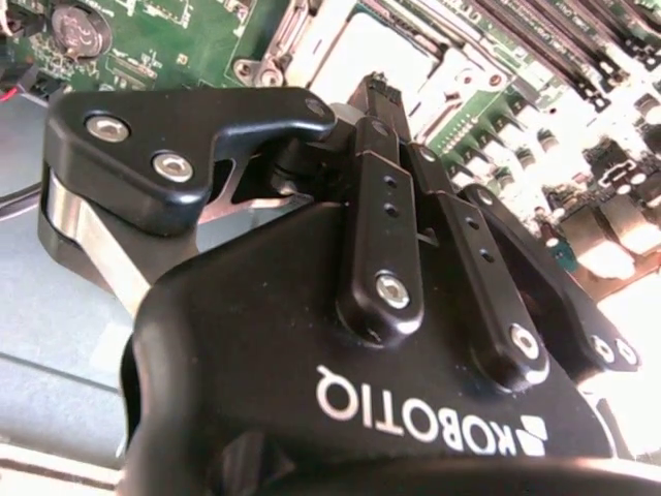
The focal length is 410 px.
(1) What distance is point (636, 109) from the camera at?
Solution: 0.179 m, roughly.
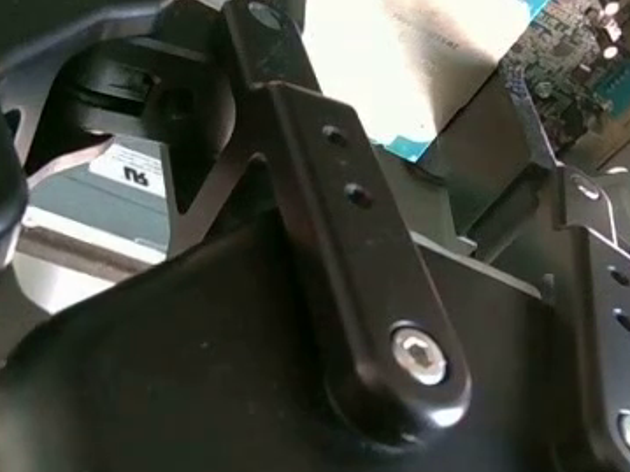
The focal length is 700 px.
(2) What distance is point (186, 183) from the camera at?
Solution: 0.102 m, roughly.
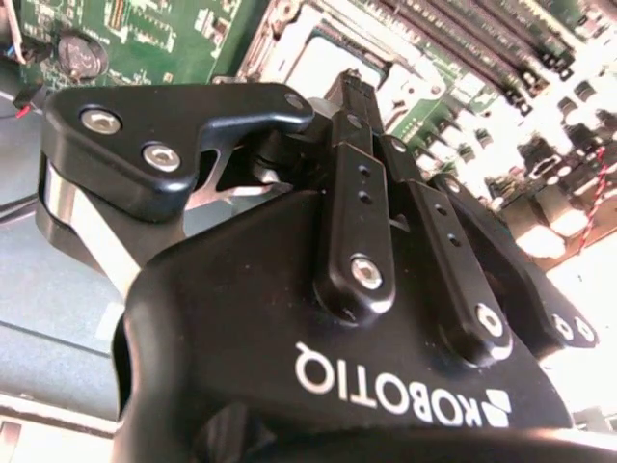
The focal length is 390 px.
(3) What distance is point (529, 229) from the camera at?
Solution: 0.216 m, roughly.
